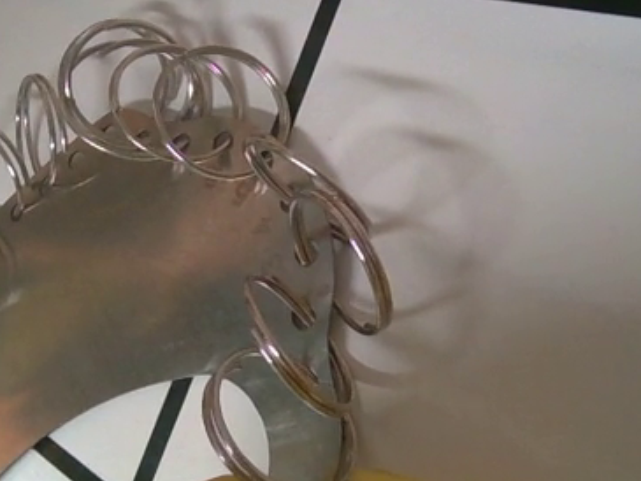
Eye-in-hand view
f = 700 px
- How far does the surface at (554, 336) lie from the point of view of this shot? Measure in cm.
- That's 9.0 cm.
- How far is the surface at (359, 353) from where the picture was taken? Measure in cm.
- Roughly 10.3 cm from the viewpoint.
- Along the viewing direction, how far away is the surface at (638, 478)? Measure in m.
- Close to 0.082 m.
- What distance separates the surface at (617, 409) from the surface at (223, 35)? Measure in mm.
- Somewhere around 91 mm.
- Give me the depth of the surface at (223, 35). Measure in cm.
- The surface at (223, 35) sits about 12.8 cm away.
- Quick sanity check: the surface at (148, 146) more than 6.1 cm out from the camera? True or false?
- True
